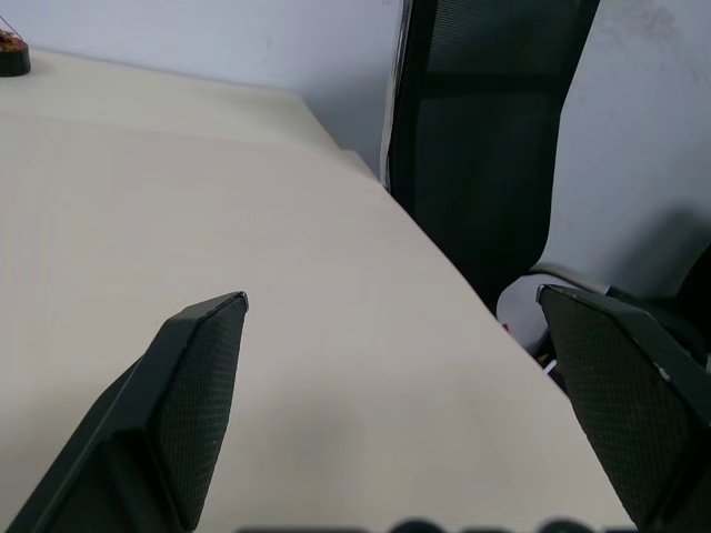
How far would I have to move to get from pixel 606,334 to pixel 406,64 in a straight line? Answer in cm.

About 49.0 cm apart.

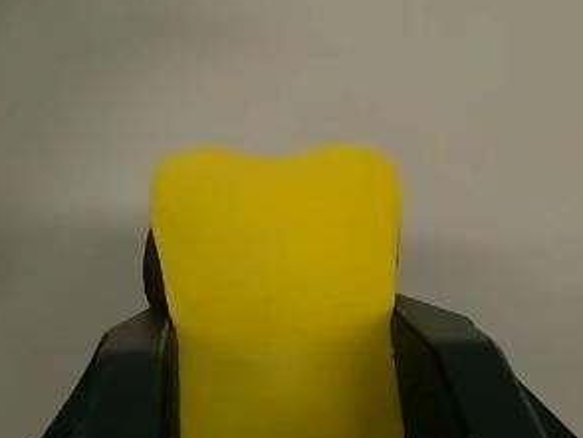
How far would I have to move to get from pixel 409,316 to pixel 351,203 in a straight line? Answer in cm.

About 1.7 cm apart.

